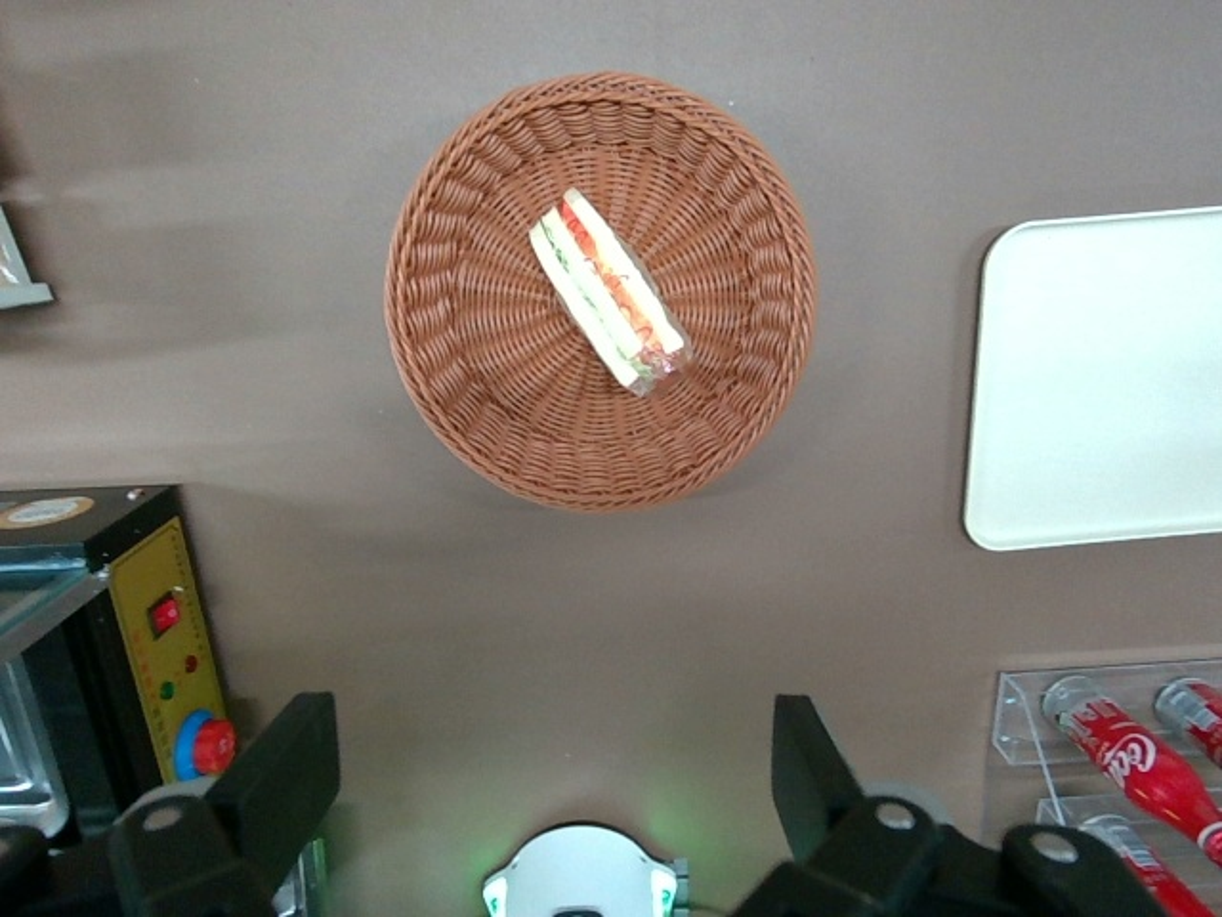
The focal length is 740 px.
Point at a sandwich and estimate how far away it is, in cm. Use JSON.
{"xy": [608, 291], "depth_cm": 46.0}
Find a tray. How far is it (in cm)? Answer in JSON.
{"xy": [1102, 379], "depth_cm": 58.6}
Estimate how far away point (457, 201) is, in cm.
50.1
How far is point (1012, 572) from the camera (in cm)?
64.1
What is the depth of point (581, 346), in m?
0.555
